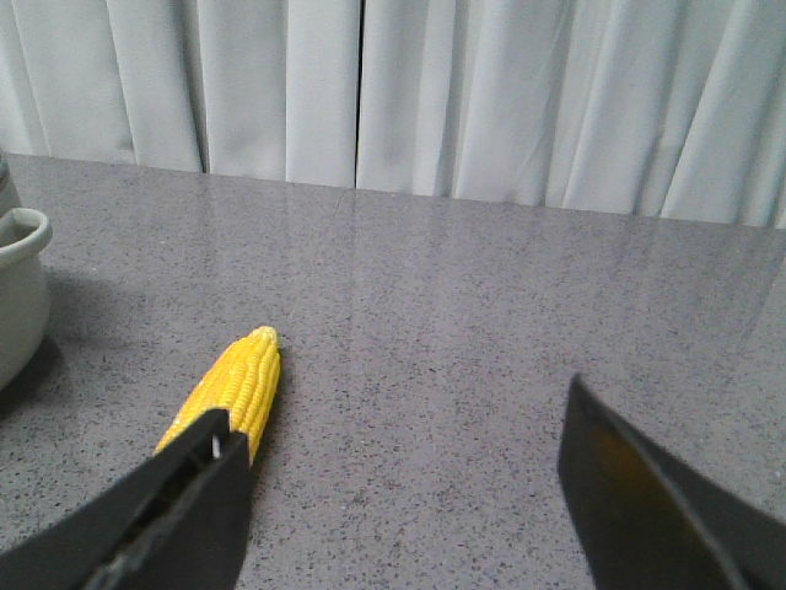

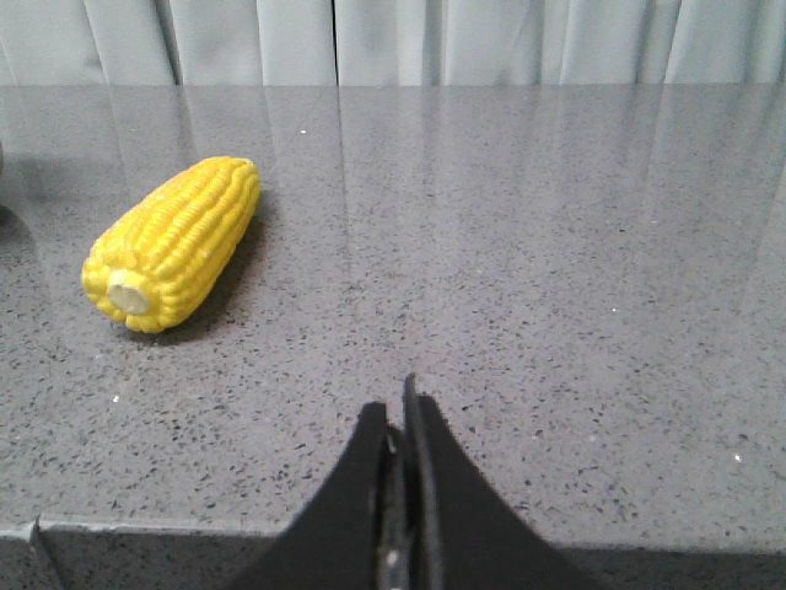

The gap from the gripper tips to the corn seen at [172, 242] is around 18.2 cm.
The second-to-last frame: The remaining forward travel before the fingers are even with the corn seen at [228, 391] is 21.9 cm.
